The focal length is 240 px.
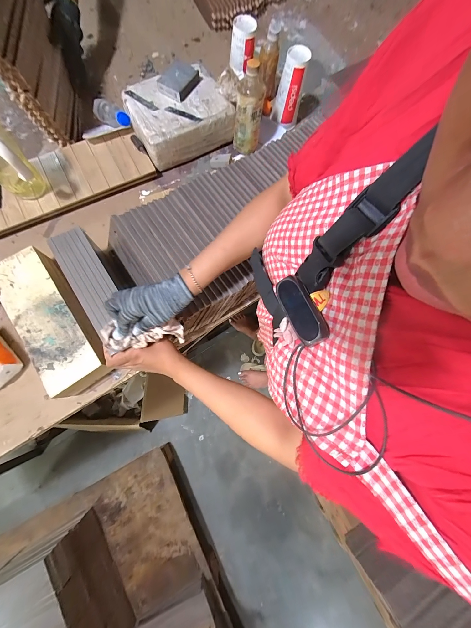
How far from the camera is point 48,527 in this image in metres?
1.075

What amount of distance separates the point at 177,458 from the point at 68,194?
1283mm

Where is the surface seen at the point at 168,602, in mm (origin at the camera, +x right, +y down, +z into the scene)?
(-279, 1212, 987)

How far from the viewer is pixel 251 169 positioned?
23.40 inches

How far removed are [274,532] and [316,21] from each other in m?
2.294

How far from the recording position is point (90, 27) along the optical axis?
0.890 m

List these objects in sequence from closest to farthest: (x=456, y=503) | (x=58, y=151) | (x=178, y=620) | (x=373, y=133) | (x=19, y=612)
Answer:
1. (x=456, y=503)
2. (x=373, y=133)
3. (x=58, y=151)
4. (x=19, y=612)
5. (x=178, y=620)

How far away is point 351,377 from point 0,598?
1304 mm

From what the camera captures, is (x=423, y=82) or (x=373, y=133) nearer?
(x=423, y=82)

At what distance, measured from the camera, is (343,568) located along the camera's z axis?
3.996ft

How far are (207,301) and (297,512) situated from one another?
4.638ft

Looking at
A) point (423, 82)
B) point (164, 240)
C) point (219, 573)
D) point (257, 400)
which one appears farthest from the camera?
point (219, 573)

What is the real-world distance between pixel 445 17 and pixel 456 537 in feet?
1.045

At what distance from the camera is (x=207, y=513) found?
1.237m

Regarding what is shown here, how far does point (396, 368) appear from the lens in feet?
0.523

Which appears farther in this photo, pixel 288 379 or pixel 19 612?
pixel 19 612

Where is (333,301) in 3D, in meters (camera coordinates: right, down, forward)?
(0.086, -0.011, 0.208)

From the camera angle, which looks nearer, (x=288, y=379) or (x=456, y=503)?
(x=456, y=503)

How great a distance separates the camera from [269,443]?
320mm

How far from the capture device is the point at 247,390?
1.288ft

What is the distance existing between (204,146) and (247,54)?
9.96 inches

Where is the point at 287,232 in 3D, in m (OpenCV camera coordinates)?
(0.058, -0.091, 0.262)

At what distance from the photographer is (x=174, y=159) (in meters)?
0.690
